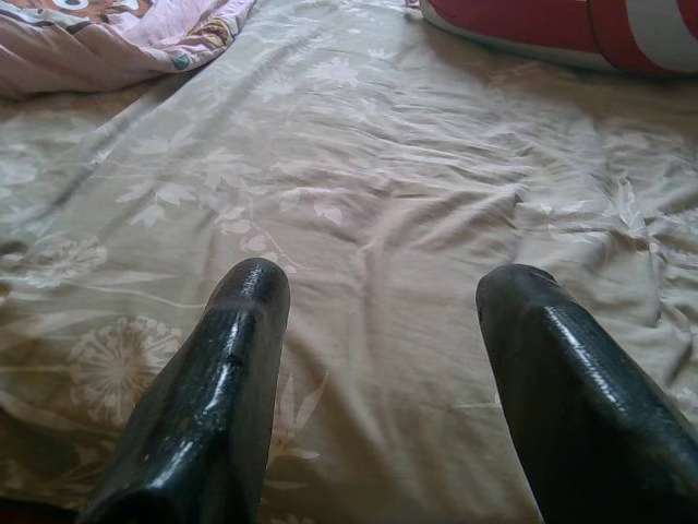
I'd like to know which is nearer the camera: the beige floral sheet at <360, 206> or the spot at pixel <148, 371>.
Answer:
the spot at pixel <148, 371>
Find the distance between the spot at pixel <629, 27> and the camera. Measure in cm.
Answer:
65.1 centimeters
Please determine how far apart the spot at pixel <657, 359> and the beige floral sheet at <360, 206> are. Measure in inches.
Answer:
11.7 inches
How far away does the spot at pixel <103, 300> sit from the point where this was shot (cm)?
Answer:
35.1 centimeters
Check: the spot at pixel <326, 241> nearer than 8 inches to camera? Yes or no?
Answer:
no
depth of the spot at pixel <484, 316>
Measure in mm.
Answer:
103 millimeters
